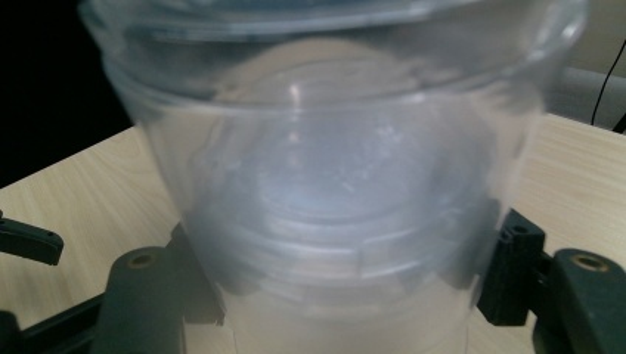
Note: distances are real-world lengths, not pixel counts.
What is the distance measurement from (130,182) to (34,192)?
109 mm

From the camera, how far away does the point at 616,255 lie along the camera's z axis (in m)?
0.22

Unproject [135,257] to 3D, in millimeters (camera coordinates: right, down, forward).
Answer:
(-37, 17, 67)

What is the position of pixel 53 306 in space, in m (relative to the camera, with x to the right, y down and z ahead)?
(-0.196, 0.098, 0.241)

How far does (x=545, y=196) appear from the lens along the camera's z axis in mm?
268

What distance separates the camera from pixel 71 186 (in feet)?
1.15

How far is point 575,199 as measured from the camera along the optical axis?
26.3cm

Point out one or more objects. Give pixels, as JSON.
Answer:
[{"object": "cup", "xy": [325, 192]}]

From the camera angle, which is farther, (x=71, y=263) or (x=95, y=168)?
(x=95, y=168)

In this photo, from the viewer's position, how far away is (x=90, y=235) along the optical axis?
0.956 ft

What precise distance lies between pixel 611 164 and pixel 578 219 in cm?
8.5

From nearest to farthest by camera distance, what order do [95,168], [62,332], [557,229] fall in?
[62,332], [557,229], [95,168]

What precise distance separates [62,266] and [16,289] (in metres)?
0.03

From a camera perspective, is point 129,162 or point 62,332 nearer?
point 62,332

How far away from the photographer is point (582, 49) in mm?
1226

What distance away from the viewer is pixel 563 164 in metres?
0.29

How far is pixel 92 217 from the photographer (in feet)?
1.01

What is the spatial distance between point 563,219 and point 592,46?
1377mm
